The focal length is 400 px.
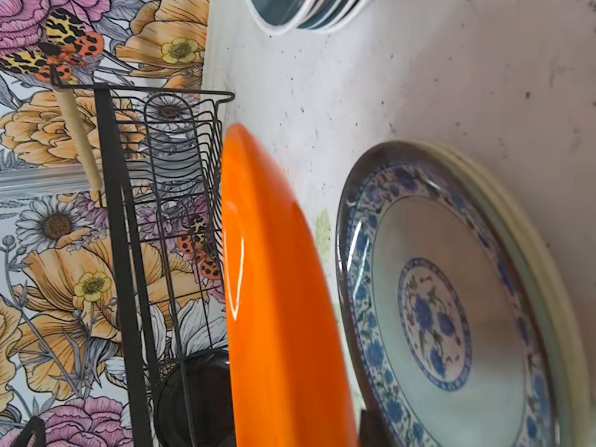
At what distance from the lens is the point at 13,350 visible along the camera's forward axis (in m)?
0.81

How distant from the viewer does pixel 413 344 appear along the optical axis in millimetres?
190

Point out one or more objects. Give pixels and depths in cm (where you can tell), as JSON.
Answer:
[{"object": "black wire dish rack", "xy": [121, 225]}, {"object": "blue-patterned plate", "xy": [449, 322], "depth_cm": 15.9}]

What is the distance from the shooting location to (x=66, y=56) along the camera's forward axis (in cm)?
62.8

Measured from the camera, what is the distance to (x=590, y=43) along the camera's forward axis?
10.3cm

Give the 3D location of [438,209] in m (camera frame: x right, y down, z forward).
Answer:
(0.056, -0.005, 0.152)

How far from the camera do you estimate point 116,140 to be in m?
0.44

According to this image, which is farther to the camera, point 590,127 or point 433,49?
point 433,49

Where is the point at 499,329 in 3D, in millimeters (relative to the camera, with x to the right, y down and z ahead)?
(69, 34, 129)

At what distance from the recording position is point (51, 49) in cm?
61.3

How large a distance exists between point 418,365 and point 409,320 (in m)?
0.02

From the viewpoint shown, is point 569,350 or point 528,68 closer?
point 569,350

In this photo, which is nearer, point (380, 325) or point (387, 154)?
point (387, 154)

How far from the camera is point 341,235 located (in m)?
0.23

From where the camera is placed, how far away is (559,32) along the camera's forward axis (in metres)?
0.11

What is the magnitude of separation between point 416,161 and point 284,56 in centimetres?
22.7

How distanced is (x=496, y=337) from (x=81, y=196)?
0.97 metres

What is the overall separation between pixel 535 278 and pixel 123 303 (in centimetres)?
37.0
